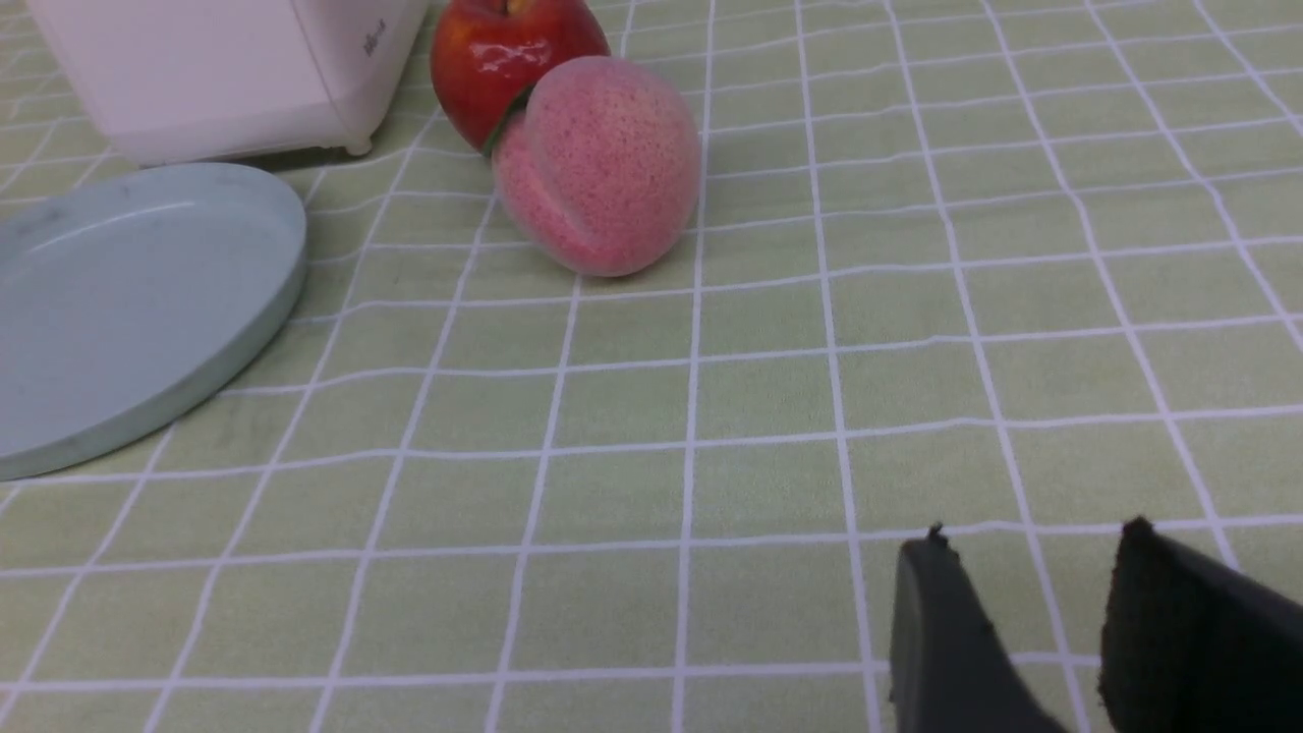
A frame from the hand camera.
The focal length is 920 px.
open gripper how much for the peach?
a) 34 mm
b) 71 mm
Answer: b
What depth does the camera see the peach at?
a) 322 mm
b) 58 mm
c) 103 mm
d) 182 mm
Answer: a
